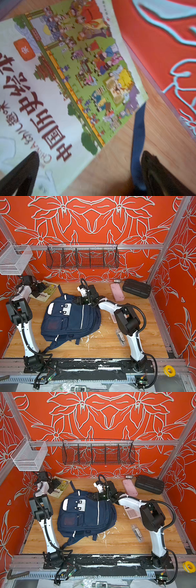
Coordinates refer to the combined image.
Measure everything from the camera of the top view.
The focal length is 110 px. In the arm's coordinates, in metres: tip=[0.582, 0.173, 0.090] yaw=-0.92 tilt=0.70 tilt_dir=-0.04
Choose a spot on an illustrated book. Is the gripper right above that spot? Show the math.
Illustrated book: at (31, 85)
Spot straight below the gripper: (66, 137)
Offset right in the picture ≈ -0.044 m
Offset up in the picture ≈ 0.063 m
Picture right, in the arm's axes = (cos(yaw), sin(yaw)) = (cos(-0.92), sin(-0.92)) = (0.606, -0.796)
Picture up, in the arm's axes = (-sin(yaw), cos(yaw)) = (0.796, 0.606)
Move = offset right × picture right + offset up × picture up = -0.044 × (0.606, -0.796) + 0.063 × (0.796, 0.606) = (0.023, 0.073) m
Goal = tip + move = (0.582, 0.173) + (0.023, 0.073) = (0.605, 0.246) m
Length of the move = √(0.023² + 0.073²) = 0.077 m
Lined up (within 0.02 m)? 0.077 ≥ 0.02, so no
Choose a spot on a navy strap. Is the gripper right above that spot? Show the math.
Navy strap: at (138, 136)
Spot straight below the gripper: (66, 137)
Offset right in the picture ≈ 0.145 m
Offset up in the picture ≈ -0.017 m
Picture right, in the arm's axes = (cos(yaw), sin(yaw)) = (cos(-0.92), sin(-0.92)) = (0.606, -0.796)
Picture up, in the arm's axes = (-sin(yaw), cos(yaw)) = (0.796, 0.606)
Move = offset right × picture right + offset up × picture up = 0.145 × (0.606, -0.796) + (-0.017) × (0.796, 0.606) = (0.074, -0.126) m
Goal = tip + move = (0.582, 0.173) + (0.074, -0.126) = (0.656, 0.047) m
Length of the move = √(0.074² + (-0.126)²) = 0.146 m
Lined up (within 0.02 m)? 0.146 ≥ 0.02, so no
